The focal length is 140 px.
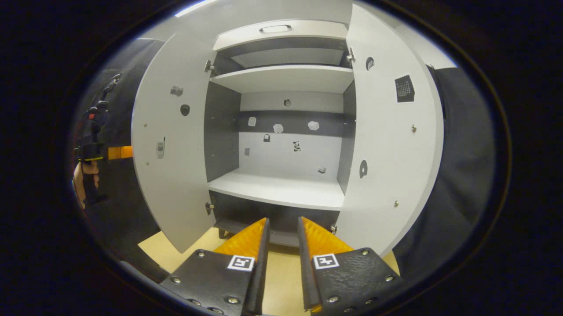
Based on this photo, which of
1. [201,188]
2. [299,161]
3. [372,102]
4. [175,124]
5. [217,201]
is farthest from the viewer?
[299,161]

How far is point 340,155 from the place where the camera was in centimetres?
56.3

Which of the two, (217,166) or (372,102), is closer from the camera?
(372,102)

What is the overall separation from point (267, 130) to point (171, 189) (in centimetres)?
46.5

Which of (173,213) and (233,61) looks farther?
(233,61)

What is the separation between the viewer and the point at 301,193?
1.468ft

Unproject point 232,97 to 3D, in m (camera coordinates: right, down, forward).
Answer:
(-0.216, -0.314, 0.519)

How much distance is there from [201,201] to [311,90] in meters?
0.653

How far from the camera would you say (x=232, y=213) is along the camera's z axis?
58.0 cm

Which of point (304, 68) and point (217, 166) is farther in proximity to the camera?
point (217, 166)

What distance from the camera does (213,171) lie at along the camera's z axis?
490mm

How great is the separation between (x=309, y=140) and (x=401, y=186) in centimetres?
48.5

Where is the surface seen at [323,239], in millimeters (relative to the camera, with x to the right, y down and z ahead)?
(33, 72, 94)

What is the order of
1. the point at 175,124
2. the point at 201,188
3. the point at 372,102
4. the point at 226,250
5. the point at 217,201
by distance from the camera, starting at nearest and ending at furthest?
the point at 226,250
the point at 372,102
the point at 175,124
the point at 201,188
the point at 217,201

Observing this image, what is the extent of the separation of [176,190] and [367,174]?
472 mm

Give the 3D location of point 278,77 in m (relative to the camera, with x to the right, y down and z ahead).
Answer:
(-0.013, -0.316, 0.386)

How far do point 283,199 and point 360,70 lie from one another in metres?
0.453

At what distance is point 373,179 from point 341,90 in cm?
45.2

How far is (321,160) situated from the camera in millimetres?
598

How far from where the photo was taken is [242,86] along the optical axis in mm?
470

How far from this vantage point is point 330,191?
468mm

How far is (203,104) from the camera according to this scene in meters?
0.370

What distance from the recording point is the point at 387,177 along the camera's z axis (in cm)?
15.9
